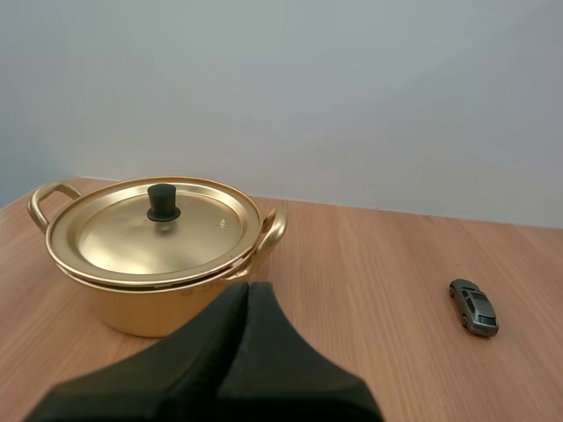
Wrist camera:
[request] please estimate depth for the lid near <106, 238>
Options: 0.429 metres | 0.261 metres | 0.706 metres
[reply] 0.261 metres
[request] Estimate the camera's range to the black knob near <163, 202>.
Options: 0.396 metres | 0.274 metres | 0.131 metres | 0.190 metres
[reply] 0.274 metres
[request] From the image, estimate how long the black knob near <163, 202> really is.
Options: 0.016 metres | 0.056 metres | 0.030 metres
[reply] 0.030 metres
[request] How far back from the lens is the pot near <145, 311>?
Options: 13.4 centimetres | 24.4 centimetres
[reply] 24.4 centimetres
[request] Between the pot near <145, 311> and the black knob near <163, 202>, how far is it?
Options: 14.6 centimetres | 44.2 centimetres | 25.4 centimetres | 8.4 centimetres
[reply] 8.4 centimetres
